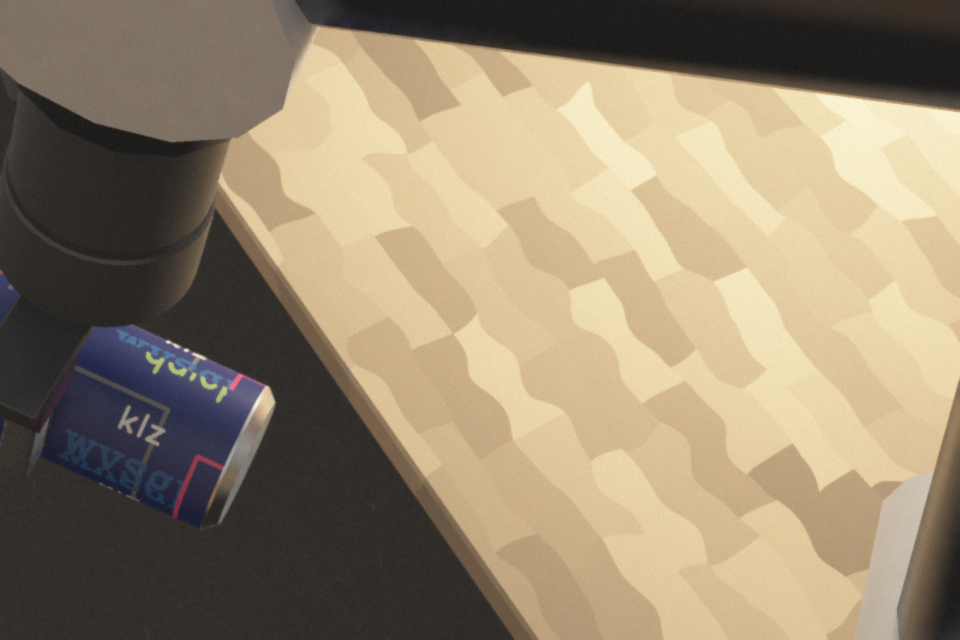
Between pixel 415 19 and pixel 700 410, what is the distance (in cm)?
47.7

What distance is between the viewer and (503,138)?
3.134 feet

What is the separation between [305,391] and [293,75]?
1282 mm

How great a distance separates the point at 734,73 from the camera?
392 millimetres

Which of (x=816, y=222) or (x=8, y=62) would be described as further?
(x=816, y=222)

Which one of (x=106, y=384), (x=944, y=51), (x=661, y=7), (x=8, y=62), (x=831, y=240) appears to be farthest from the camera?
(x=831, y=240)

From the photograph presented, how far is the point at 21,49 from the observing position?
1.546 feet

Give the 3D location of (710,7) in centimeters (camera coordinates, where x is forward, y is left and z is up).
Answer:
(37.7, -4.5, 6.1)

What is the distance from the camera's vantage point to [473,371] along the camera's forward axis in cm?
88.5

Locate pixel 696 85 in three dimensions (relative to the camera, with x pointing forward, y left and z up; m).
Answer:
(0.973, -0.109, 0.118)

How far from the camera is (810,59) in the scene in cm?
37.5

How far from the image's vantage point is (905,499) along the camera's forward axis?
638 millimetres

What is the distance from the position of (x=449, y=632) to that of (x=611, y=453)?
0.77 meters

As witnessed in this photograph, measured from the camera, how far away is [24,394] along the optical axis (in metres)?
0.55

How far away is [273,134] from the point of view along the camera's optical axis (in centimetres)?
95.6

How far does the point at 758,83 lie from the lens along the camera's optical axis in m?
0.40

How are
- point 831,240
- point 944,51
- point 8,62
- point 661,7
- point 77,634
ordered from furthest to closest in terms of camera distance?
point 77,634, point 831,240, point 8,62, point 661,7, point 944,51

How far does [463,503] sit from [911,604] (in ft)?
1.00

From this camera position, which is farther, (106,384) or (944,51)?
(106,384)

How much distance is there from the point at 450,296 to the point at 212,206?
0.34 metres

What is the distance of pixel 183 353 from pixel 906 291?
0.40 metres

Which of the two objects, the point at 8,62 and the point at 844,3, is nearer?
the point at 844,3

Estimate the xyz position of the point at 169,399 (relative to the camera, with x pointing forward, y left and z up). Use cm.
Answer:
(62.7, 10.1, -2.6)
